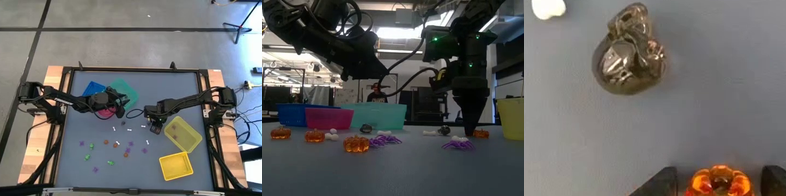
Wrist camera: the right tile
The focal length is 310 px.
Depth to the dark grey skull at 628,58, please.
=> 3.0 in
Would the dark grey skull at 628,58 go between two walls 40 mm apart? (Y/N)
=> Y
